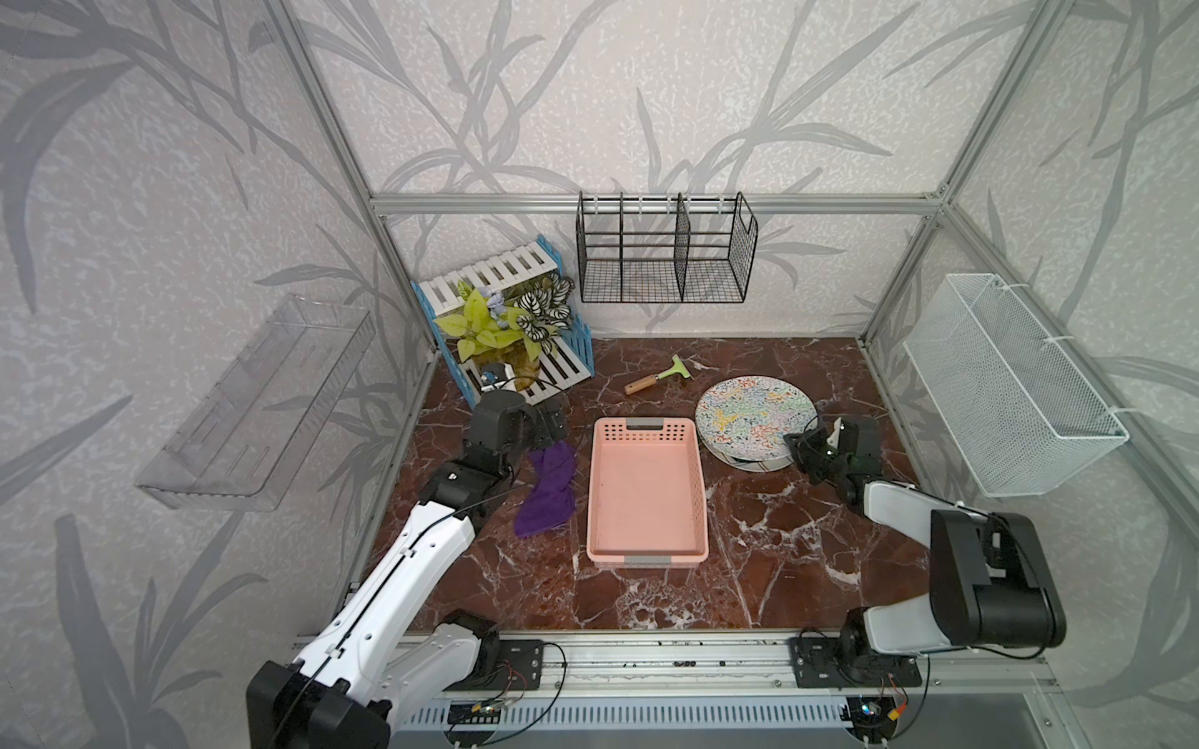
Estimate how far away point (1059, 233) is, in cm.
73.3
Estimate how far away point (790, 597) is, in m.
0.823
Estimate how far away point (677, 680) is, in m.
0.740
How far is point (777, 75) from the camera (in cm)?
80.5
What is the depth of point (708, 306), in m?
1.212
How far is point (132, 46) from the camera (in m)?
0.525
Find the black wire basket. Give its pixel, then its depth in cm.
(629, 249), 106.2 cm
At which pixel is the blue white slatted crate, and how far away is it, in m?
(434, 294), 0.926 m
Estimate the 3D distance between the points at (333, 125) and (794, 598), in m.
1.183
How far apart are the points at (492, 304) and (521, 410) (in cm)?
39.6
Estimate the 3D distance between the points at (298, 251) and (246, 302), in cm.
14.9
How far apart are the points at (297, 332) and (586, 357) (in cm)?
57.8
